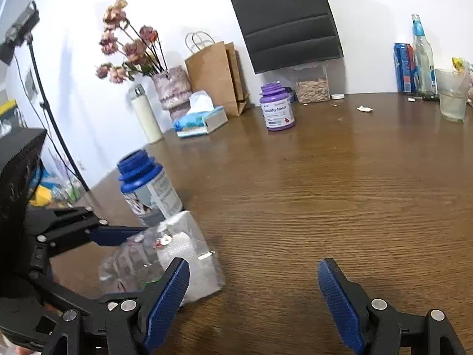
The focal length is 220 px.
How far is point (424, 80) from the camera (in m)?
0.444
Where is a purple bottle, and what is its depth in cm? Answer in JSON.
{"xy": [276, 105], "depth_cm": 41.6}
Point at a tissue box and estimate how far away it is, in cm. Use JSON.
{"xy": [192, 124], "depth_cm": 59.1}
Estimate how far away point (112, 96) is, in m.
0.902
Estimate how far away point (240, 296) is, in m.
0.165
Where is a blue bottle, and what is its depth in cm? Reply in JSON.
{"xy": [149, 194], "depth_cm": 23.9}
